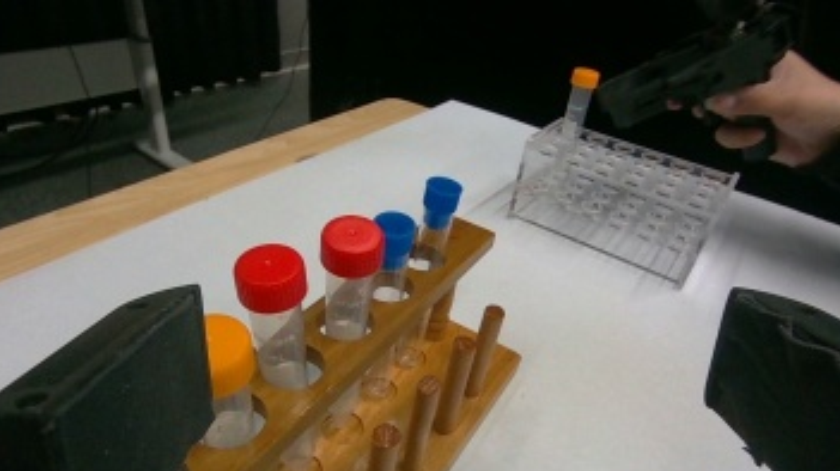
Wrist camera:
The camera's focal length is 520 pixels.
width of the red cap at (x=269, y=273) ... 0.019 meters
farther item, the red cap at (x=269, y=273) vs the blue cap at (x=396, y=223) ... the blue cap
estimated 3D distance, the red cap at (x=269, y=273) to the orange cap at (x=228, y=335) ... 0.021 meters
